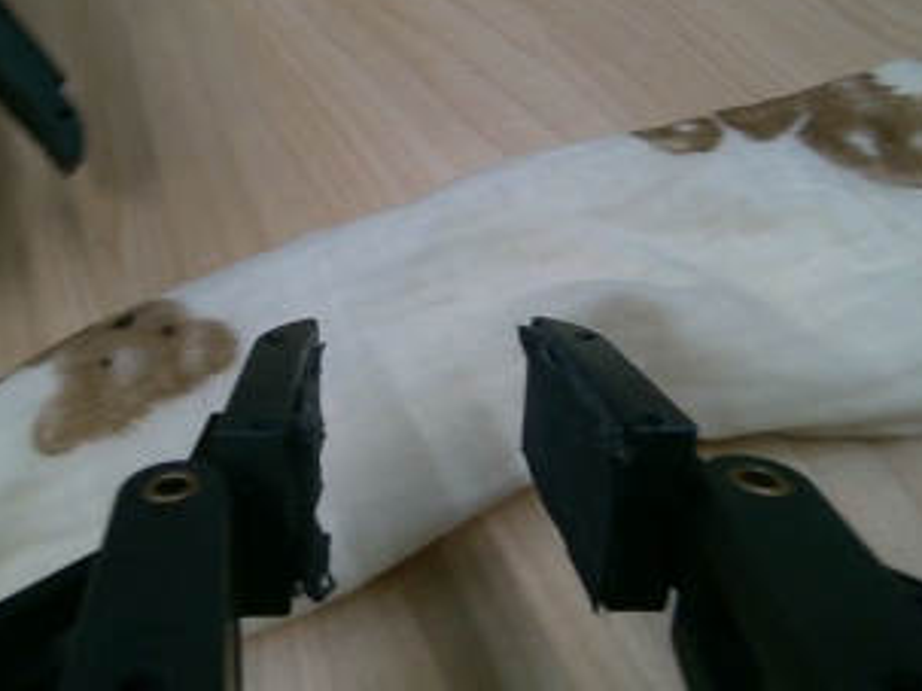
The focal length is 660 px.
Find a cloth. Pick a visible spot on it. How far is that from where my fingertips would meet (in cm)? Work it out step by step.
Where the fingertips would meet: pixel (419, 364), depth ~ 11.2 cm
Cloth: pixel (576, 296), depth ~ 13.1 cm
Forward = object depth - fingertip depth = 13.1 - 11.2 = 1.9 cm
Right of the fingertips ~ 3.3 cm
Down from the fingertips ~ -1.2 cm
Total distance = sqrt(forward**2 + right**2 + down**2) = sqrt(1.9**2 + 3.3**2 + (-1.2)**2) = 4.0 cm
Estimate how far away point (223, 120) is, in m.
0.193
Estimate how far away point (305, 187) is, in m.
0.176
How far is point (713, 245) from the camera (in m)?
0.145
